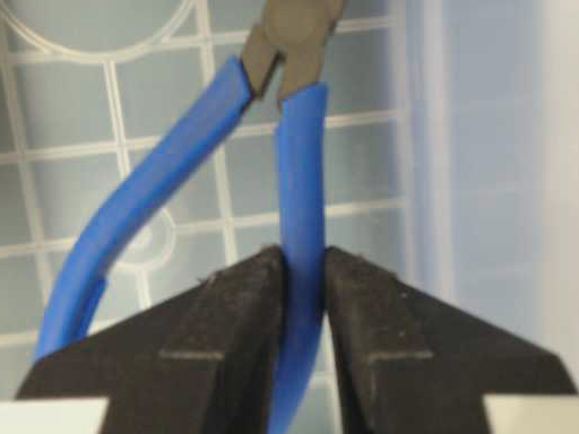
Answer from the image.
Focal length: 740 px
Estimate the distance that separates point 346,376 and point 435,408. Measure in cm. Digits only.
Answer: 4.7
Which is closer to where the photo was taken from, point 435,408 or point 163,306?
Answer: point 435,408
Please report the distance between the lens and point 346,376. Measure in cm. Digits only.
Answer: 12.4
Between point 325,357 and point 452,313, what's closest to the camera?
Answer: point 452,313
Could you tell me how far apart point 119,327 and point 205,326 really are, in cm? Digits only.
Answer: 1.1
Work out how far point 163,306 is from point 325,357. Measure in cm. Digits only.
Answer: 12.1
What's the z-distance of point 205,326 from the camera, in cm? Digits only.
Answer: 10.1
